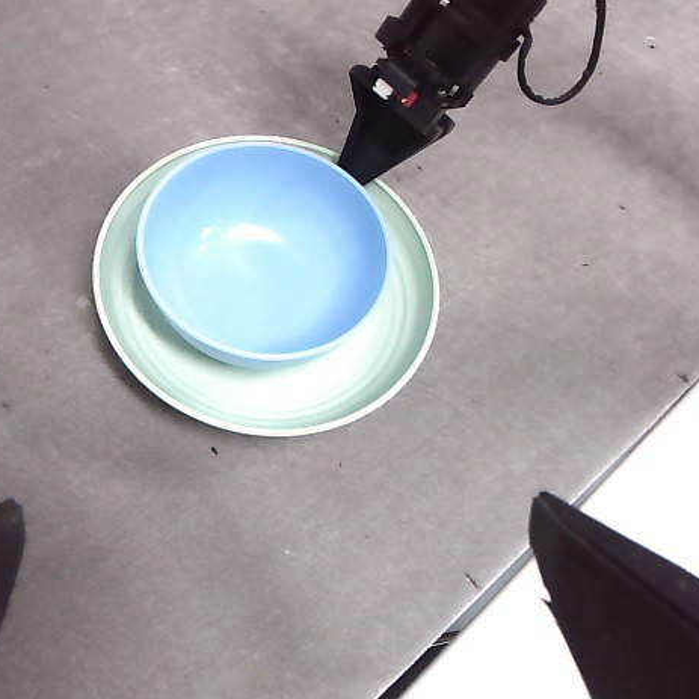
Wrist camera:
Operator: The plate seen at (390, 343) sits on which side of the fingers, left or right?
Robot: Right.
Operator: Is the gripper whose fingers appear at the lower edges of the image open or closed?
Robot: The gripper is open.
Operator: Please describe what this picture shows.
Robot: A blue bowl rests on a pale green plate on a grey surface, with a black robotic arm touching or near the bowl's rim and dark gripper fingers visible at the lower edges.
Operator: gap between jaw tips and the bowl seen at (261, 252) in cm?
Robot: 35.2cm.
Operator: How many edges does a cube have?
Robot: Twelve edges
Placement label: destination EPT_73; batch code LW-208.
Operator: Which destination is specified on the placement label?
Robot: EPT_73
